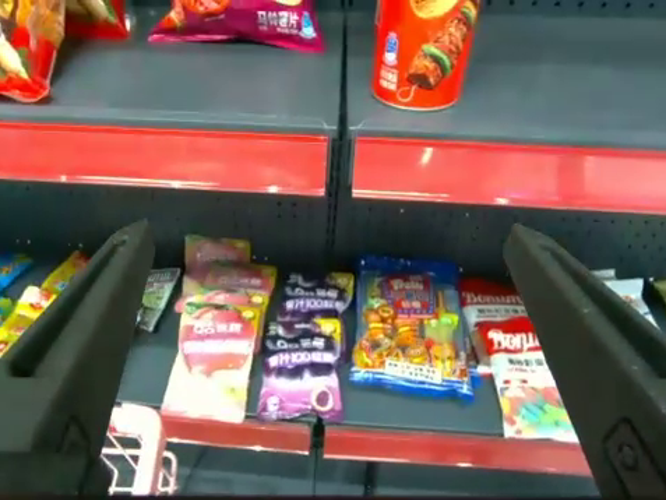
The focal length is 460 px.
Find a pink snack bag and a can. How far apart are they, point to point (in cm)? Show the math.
Pink snack bag: pixel (268, 21), depth ~ 41.0 cm
Can: pixel (425, 27), depth ~ 28.8 cm
Offset in the image plane ~ 12.7 cm
Depth offset = 41.0 - 28.8 = 12.2 cm
Total distance = sqrt(offset in the image plane**2 + depth offset**2) = sqrt(12.7**2 + 12.2**2) = 17.6 cm
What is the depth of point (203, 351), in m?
0.625
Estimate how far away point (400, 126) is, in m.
0.300
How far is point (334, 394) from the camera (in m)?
0.594
